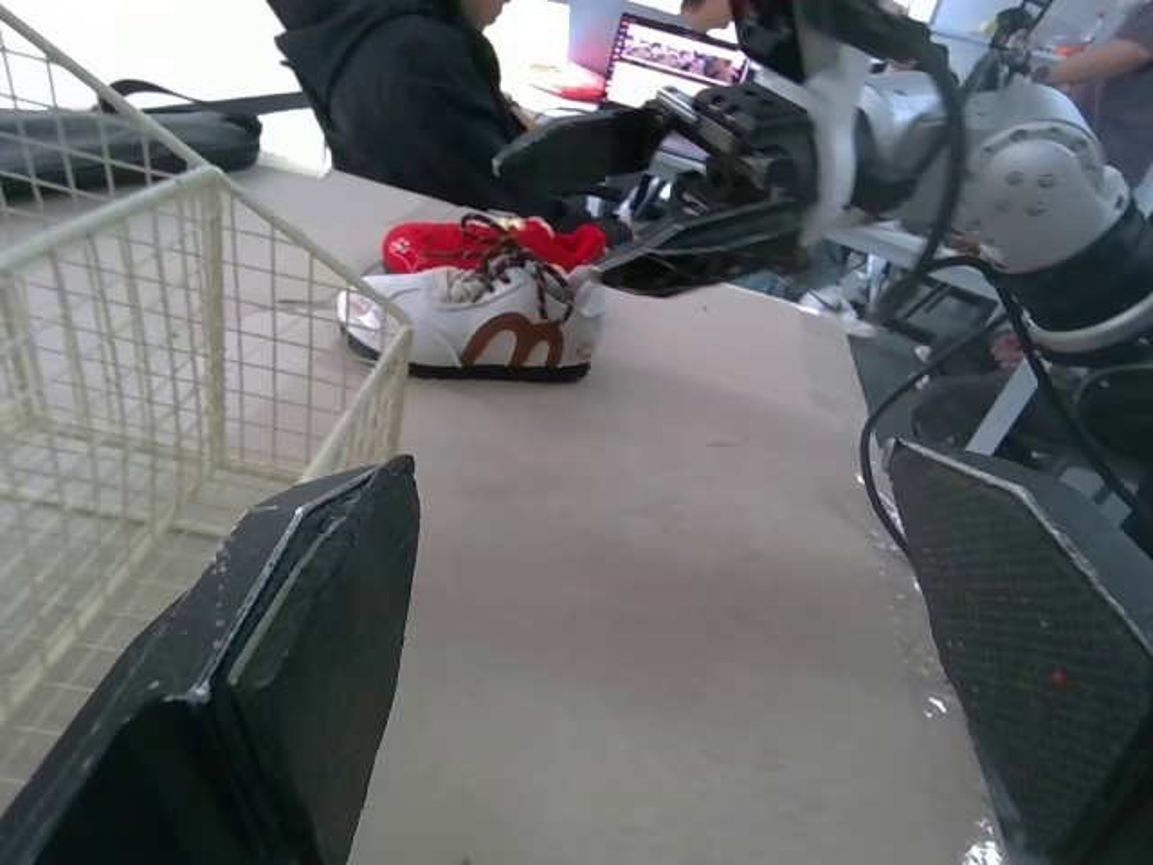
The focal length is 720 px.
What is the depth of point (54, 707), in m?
0.204
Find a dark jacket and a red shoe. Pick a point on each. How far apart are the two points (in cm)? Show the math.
Dark jacket: at (399, 76), depth ≈ 83.1 cm
Red shoe: at (418, 247), depth ≈ 48.5 cm
Difference across the image ≈ 30.4 cm
Depth difference = 83.1 - 48.5 = 34.6 cm
Distance = sqrt(difference across the image^2 + depth difference^2) = sqrt(30.4^2 + 34.6^2) = 46.1 cm
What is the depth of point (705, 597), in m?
0.304
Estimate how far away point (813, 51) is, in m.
0.244
